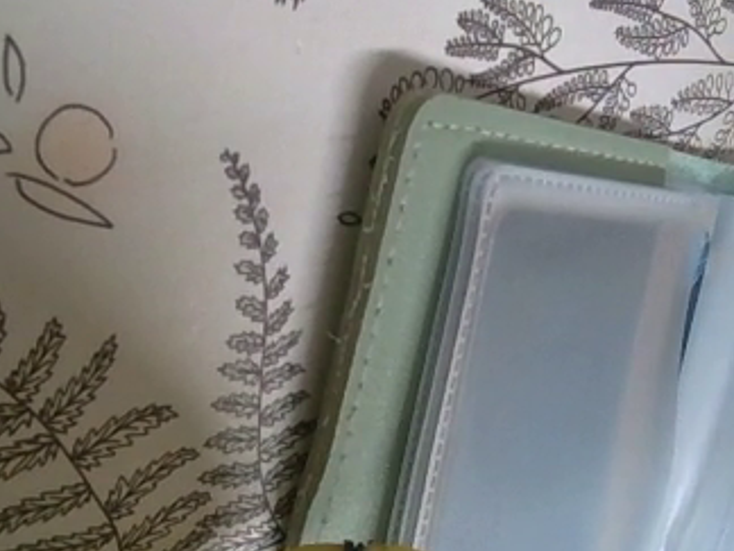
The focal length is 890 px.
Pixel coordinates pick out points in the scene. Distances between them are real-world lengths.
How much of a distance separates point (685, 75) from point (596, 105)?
0.074 ft

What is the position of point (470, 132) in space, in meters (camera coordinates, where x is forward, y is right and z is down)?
(0.102, 0.012, -0.016)

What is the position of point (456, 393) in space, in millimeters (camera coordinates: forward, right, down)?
(108, 11, 14)

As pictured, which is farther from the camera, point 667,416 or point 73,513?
point 667,416

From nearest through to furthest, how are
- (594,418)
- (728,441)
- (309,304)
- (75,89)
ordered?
(75,89) → (309,304) → (594,418) → (728,441)

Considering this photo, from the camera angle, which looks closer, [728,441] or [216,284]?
[216,284]

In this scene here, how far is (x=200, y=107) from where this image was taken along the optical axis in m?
0.08

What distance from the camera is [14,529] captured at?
0.271ft

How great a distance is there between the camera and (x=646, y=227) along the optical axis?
12.4 centimetres

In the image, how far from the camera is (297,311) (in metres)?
0.10

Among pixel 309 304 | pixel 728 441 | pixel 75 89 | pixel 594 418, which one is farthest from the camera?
pixel 728 441

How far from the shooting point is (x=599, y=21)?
120mm

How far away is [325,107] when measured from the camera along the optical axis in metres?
0.09

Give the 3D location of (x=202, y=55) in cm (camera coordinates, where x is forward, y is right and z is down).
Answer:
(8.2, -1.5, -2.1)

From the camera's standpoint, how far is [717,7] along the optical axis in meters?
0.14

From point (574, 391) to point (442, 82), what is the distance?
4.7cm

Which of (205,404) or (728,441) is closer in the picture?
(205,404)

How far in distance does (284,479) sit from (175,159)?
0.04 m

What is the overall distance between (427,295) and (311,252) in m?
0.01

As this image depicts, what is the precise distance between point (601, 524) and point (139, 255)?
0.288ft

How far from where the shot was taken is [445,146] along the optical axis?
100 mm

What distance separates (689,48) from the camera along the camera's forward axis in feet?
0.45
